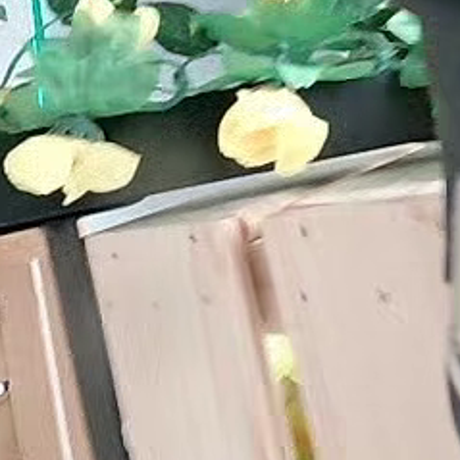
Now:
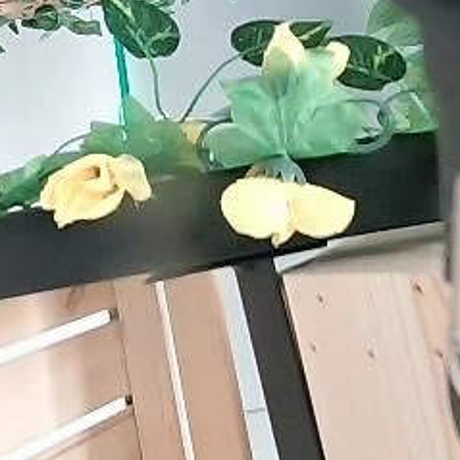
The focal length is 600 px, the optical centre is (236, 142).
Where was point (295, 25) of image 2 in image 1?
out of view
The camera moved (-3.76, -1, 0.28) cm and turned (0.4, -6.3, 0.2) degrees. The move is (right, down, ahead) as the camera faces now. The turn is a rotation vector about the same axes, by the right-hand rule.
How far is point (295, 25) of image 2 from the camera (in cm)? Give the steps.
Match in image 1: out of view, so can't triangulate
Depth by eye ≈ 19.2 cm
